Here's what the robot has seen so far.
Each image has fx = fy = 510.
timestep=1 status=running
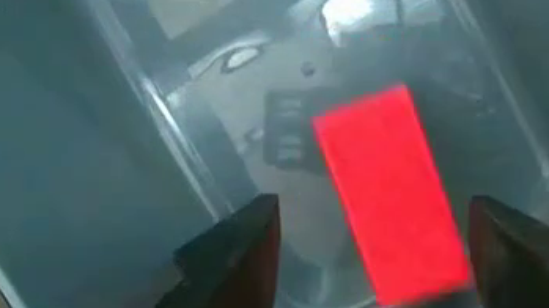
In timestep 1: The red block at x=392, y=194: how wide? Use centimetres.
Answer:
2.9 centimeters
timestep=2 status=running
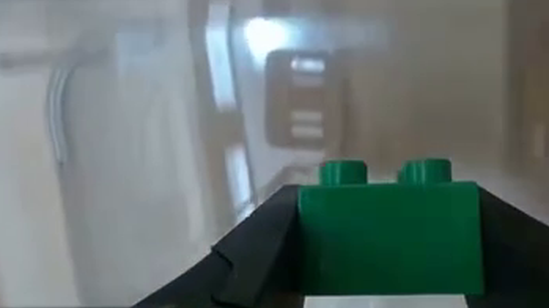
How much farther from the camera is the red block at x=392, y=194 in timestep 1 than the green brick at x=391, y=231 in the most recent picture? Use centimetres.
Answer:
6.0 centimeters
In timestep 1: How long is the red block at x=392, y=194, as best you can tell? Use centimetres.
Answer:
6.2 centimeters
